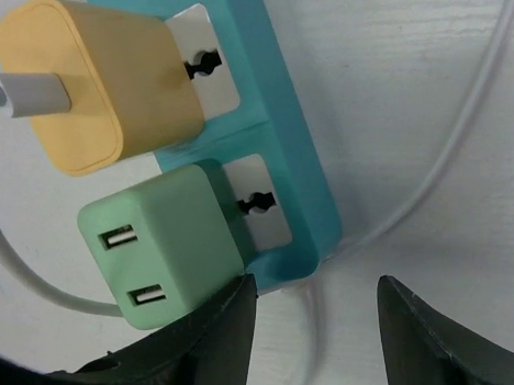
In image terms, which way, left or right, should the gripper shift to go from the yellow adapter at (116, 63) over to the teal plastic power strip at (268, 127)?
right
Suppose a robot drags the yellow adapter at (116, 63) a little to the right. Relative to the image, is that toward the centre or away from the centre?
toward the centre
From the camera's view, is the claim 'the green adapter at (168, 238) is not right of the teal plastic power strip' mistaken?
no
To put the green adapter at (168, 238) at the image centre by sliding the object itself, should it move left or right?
right
